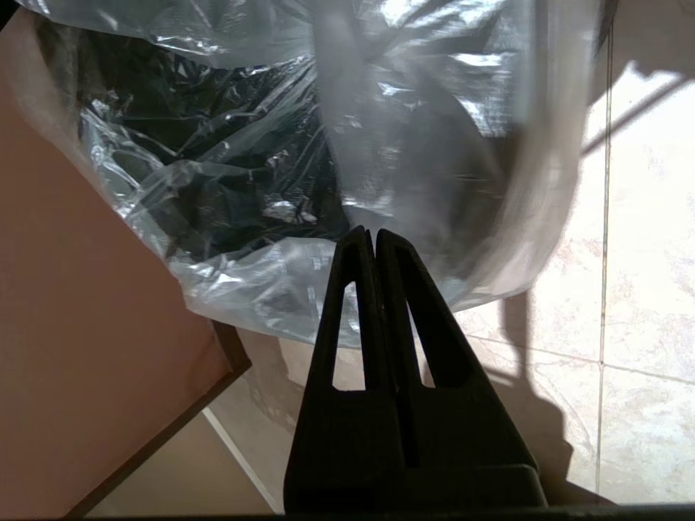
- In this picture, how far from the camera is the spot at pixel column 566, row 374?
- The distance between the lens and the spot at pixel column 566, row 374 is 495 mm.
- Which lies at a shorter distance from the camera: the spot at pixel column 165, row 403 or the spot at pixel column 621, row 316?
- In the depth comparison of the spot at pixel column 165, row 403 and the spot at pixel column 621, row 316, the closer one is the spot at pixel column 621, row 316.
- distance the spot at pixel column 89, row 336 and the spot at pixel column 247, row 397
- Between the spot at pixel column 89, row 336 and the spot at pixel column 247, row 397, the distance is 400 mm.
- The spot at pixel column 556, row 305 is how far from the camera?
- The camera sees the spot at pixel column 556, row 305 at a depth of 461 mm.
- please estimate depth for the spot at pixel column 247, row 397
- The depth of the spot at pixel column 247, row 397 is 999 mm.
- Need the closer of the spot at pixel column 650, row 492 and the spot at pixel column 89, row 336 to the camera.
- Between the spot at pixel column 650, row 492 and the spot at pixel column 89, row 336, the one more in the foreground is the spot at pixel column 650, row 492.
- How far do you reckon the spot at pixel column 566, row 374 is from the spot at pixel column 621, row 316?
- The 3D distance between the spot at pixel column 566, row 374 and the spot at pixel column 621, row 316 comes to 98 mm.
